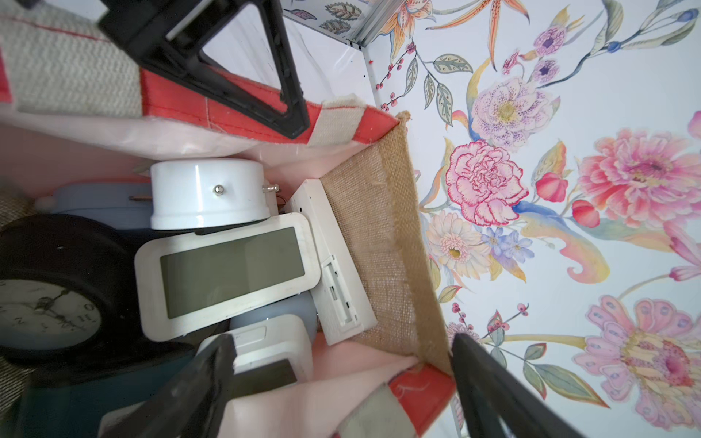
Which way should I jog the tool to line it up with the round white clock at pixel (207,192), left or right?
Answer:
Left
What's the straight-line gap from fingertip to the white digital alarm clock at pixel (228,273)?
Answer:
14.0 cm
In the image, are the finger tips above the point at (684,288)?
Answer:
No
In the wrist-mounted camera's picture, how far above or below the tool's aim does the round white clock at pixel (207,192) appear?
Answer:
Up by 2.3 cm
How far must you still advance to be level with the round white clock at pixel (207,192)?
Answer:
9.1 cm
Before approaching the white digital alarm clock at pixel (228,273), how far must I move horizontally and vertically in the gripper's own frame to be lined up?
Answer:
Left by 9.4 cm, down by 4.4 cm
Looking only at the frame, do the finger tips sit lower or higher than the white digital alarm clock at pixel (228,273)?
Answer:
Lower
